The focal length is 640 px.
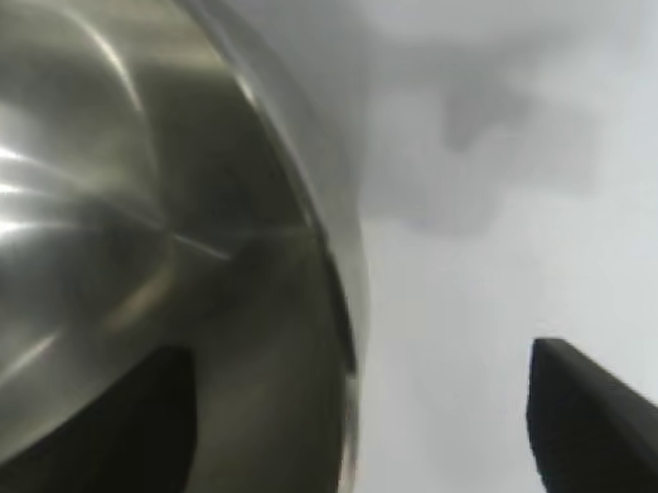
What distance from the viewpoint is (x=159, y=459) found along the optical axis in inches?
4.10

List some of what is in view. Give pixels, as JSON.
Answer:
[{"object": "rice container", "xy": [131, 213]}]

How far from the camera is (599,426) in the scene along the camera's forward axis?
0.301 feet

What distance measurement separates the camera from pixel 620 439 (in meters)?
0.09

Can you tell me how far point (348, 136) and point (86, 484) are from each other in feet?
0.67

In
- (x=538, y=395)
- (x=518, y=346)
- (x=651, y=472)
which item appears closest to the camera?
(x=651, y=472)

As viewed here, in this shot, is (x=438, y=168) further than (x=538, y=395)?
Yes

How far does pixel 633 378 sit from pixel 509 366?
46 mm

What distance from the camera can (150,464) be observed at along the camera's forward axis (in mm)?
100

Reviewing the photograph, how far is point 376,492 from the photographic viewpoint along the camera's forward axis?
276mm

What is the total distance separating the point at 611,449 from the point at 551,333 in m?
0.17

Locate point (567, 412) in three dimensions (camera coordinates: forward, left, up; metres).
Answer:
(0.103, -0.038, -0.026)

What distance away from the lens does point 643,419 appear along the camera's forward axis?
8.9cm

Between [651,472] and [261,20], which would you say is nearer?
[651,472]

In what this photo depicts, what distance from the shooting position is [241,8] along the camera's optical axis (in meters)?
0.27

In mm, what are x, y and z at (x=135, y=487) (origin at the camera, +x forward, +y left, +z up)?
(95, 28, -34)

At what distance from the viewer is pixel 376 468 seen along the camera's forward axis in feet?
0.90
